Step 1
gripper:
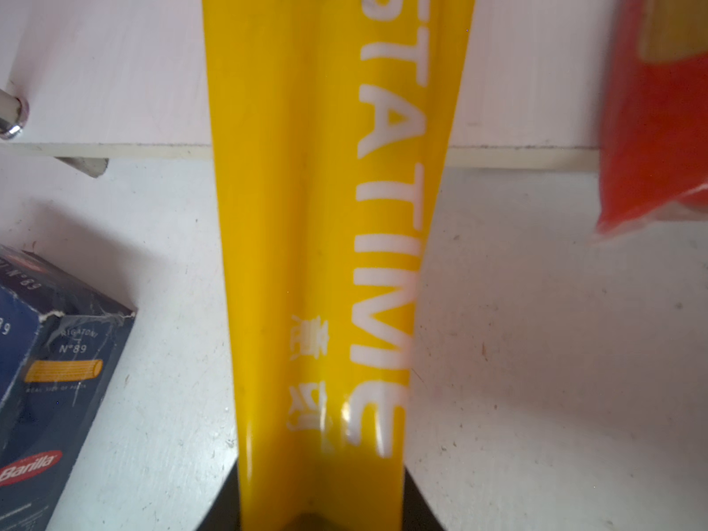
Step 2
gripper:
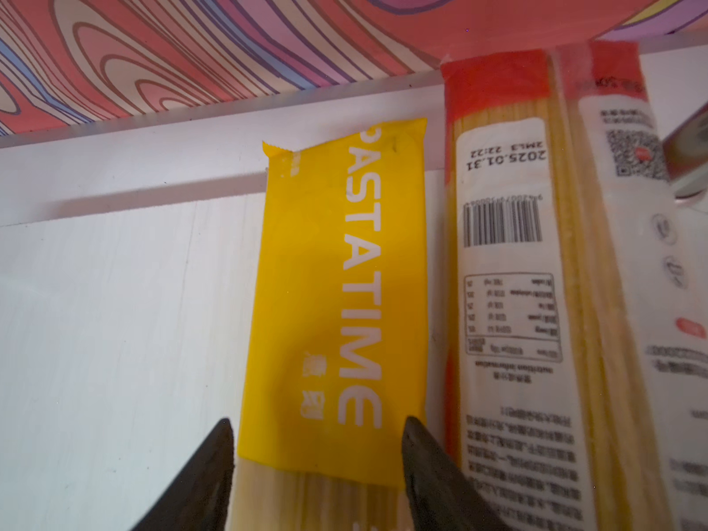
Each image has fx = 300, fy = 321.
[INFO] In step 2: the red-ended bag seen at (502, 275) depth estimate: 0.13 m
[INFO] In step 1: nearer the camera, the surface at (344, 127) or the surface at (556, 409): The surface at (344, 127)
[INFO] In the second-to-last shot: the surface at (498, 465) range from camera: 0.17 m
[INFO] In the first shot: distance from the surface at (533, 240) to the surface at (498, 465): 0.12 m
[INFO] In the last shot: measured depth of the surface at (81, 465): 0.14 m
